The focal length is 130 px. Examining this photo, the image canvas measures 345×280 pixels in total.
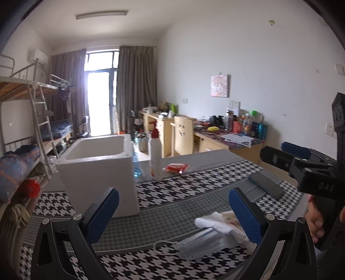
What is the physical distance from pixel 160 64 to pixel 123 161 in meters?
3.808

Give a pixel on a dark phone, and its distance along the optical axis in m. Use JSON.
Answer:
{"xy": [266, 185], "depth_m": 0.384}

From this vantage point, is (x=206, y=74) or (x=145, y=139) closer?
(x=206, y=74)

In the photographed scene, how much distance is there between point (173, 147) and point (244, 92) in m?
1.097

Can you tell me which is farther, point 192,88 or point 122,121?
point 122,121

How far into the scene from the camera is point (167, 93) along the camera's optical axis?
3.013 m

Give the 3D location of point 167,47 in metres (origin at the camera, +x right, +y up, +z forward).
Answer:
(-0.143, 2.585, 2.602)

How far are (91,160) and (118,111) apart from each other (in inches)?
142.63

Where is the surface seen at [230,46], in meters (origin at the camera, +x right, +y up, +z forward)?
(0.701, 1.276, 1.161)

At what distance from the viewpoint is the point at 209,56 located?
152.3cm

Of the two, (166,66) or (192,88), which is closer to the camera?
(192,88)

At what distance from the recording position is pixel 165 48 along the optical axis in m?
2.726

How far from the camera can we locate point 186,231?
0.840ft

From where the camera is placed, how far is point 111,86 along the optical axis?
3196mm

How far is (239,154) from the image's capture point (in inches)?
33.69

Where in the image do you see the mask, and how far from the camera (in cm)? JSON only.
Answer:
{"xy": [202, 243], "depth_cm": 18.5}

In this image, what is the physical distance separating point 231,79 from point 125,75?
299.0 cm

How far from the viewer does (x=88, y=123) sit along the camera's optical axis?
10.478ft

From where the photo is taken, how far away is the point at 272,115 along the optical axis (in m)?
0.968
